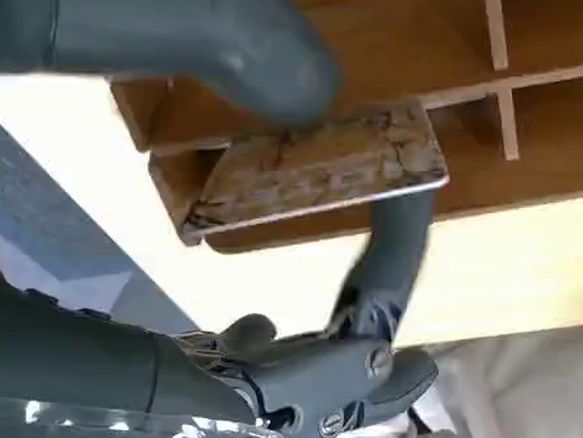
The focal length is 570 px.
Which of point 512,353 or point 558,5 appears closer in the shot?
point 558,5

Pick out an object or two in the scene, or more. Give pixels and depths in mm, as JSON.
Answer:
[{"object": "card", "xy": [315, 167], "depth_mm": 127}]

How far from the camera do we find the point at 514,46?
0.146 metres

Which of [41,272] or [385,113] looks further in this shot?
[41,272]

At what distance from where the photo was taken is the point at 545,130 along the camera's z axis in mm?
163

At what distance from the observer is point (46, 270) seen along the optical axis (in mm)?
1898

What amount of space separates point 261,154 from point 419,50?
2.12 inches

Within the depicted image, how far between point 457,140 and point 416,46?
0.107ft

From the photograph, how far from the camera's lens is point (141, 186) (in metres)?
0.375

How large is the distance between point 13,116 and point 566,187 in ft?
0.953

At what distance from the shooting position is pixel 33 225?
66.63 inches

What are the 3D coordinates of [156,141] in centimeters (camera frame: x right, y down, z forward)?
(-3.8, -2.2, 16.6)

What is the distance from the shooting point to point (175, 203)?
179 mm

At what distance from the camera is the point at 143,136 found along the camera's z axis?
16.6 cm

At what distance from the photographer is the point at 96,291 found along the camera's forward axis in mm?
2021

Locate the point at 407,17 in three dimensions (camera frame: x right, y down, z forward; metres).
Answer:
(0.035, -0.060, 0.166)

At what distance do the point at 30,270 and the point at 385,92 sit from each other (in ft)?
6.434

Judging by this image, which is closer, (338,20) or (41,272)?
(338,20)
